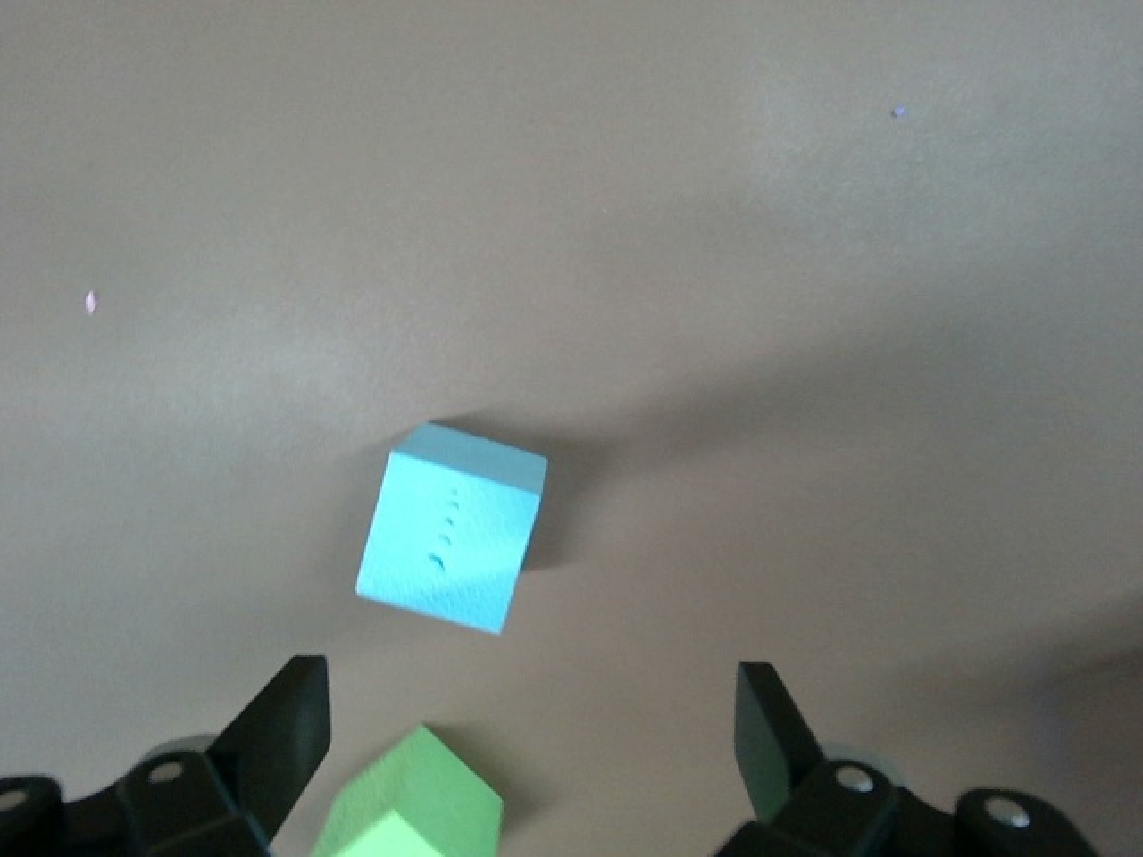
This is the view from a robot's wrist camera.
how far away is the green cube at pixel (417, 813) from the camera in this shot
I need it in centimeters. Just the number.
30.0

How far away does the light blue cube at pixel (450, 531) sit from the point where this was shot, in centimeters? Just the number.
26.4

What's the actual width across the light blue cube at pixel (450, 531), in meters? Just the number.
0.060

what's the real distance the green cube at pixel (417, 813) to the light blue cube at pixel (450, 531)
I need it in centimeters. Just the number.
13.5

